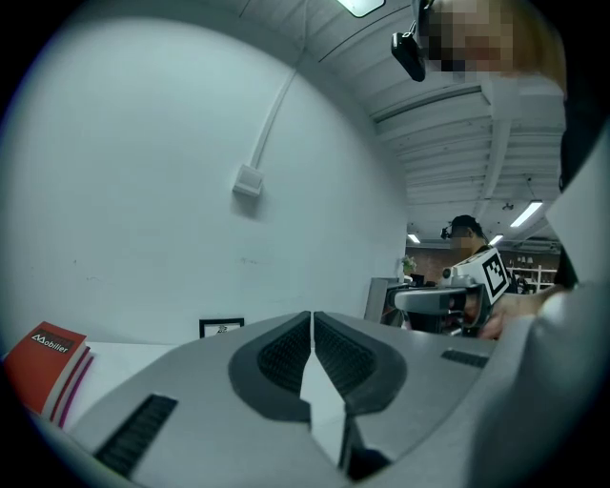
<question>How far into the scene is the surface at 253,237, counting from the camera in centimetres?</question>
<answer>49.0 centimeters</answer>
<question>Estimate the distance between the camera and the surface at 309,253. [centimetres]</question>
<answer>65.3 centimeters</answer>
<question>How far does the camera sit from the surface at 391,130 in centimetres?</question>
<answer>106.3 centimeters</answer>
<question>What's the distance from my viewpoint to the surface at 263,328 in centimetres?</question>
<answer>8.1 centimeters</answer>
